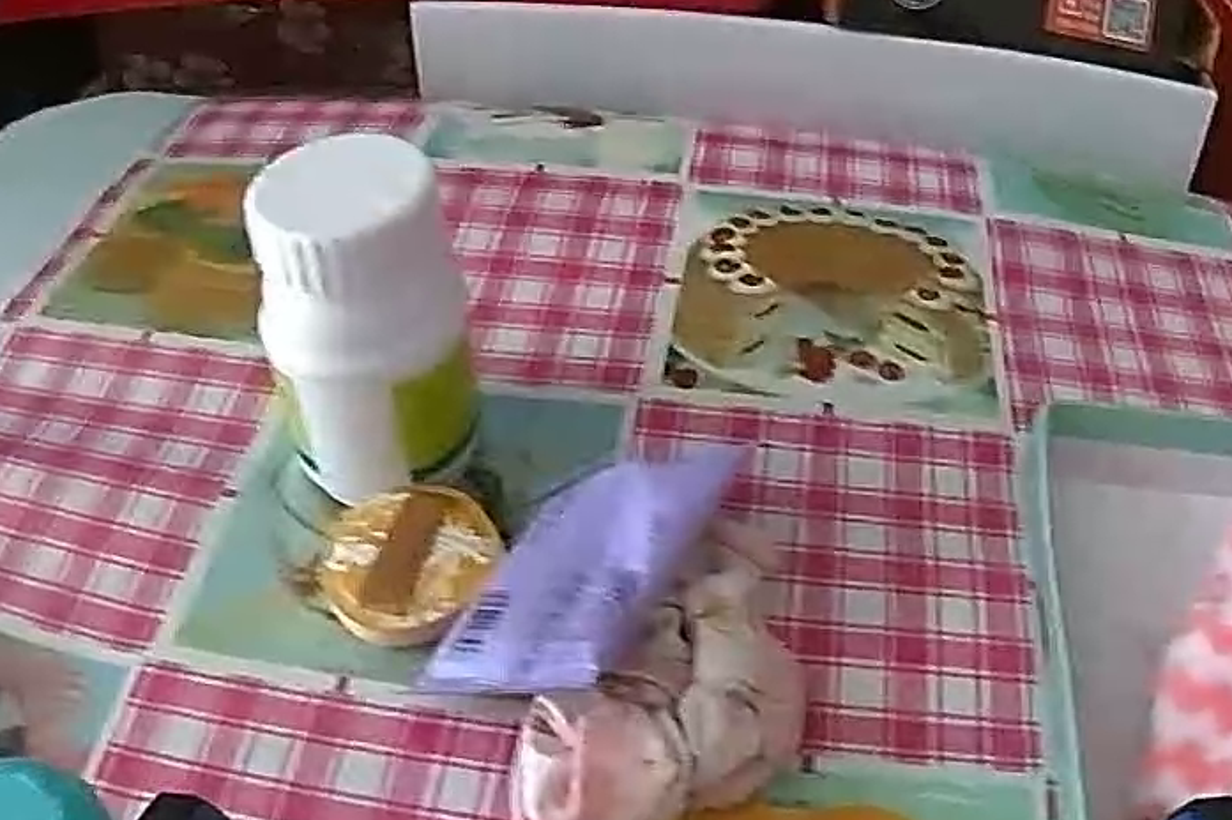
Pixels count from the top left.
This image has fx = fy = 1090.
Input: If the robot picked up the tray located at 1130,497, which horizontal direction would it need to carry it to reach the white pill bottle?
Output: Left.
Input: Is the white pill bottle narrow enough for a 0.1 m grip? Yes or no?
Output: Yes.
Input: Relative to where the tray located at 1130,497 is in the frame, is the white pill bottle up or down?
Output: Up.
